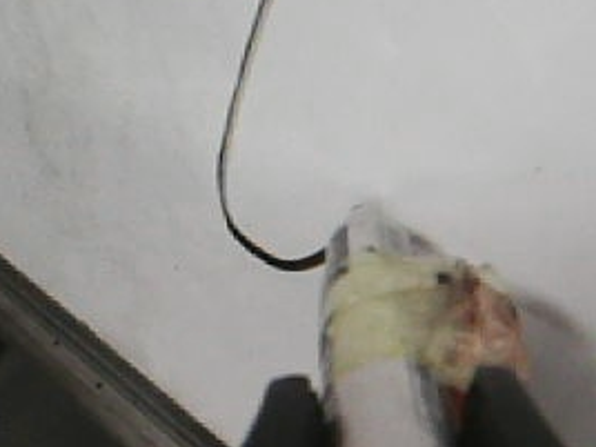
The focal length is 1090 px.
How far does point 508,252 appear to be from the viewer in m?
0.198

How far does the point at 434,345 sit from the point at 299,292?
12.1 centimetres

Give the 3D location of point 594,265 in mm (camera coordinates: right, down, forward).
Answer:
(51, 7, 186)

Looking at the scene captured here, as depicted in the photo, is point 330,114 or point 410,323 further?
point 330,114

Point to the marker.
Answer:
(390, 430)

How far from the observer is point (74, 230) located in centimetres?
29.1

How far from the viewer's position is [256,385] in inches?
10.04

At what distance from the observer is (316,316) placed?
0.236 m

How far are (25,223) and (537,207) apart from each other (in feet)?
0.537

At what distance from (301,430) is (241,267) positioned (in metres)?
0.149

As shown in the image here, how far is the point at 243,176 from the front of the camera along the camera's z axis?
0.241 metres

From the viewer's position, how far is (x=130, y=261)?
0.277 meters

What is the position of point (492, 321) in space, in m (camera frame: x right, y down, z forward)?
(0.023, 0.011, 0.126)

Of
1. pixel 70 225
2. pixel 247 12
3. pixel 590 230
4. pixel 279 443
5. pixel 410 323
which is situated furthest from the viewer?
pixel 70 225

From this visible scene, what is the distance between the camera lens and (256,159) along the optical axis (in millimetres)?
237

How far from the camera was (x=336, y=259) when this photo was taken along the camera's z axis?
0.209 m

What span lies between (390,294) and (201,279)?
135mm

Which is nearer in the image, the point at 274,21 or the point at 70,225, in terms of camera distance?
the point at 274,21
